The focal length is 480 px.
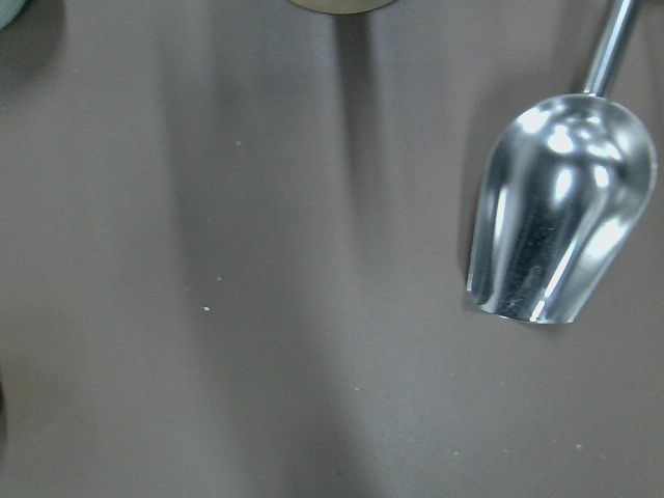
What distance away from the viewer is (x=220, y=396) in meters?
0.342

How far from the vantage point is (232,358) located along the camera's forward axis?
1.115 feet

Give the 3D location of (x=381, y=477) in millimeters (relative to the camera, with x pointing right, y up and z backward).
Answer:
(34, -163, -340)

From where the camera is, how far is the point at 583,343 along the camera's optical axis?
327 millimetres

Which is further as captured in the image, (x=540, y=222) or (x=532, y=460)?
(x=532, y=460)

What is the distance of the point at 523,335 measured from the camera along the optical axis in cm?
32.9

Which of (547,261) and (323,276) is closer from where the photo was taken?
(547,261)

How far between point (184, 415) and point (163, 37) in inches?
10.45

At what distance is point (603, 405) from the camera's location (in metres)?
0.329

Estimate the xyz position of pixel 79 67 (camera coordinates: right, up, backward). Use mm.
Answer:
(-177, 125, -334)

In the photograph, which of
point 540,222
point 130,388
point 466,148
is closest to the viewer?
point 540,222

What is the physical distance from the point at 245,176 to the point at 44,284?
0.165 meters

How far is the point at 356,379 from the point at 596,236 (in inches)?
7.13

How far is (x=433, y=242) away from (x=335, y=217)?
0.069 meters

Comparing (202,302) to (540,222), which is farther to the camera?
(202,302)

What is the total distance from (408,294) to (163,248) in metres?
0.174

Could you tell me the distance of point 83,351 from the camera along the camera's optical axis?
345 millimetres

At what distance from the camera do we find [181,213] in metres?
0.336

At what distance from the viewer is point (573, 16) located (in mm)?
316

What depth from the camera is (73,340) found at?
13.58 inches

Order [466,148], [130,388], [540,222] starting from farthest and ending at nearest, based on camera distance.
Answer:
1. [130,388]
2. [466,148]
3. [540,222]

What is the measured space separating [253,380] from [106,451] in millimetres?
122

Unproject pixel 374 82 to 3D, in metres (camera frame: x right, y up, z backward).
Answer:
(0.028, 0.112, -0.325)
